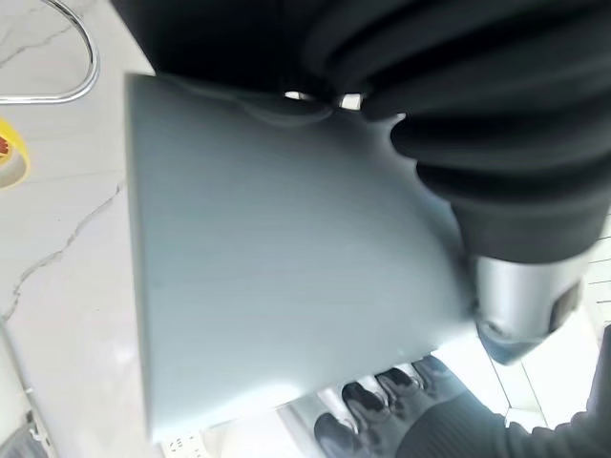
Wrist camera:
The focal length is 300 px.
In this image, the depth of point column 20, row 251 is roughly 21 inches.
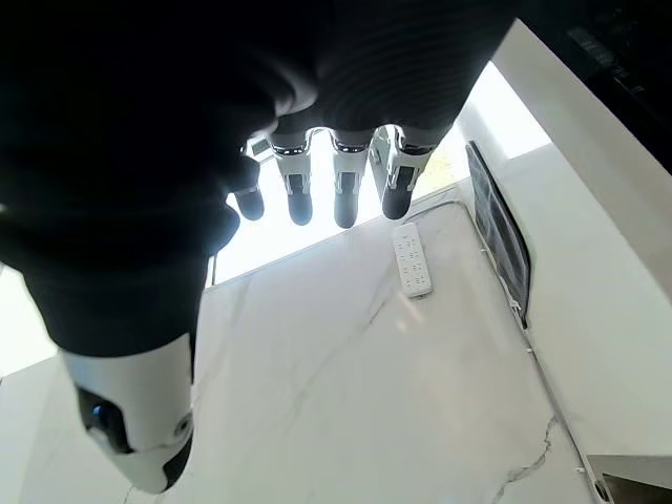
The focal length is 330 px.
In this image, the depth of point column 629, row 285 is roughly 8 inches.
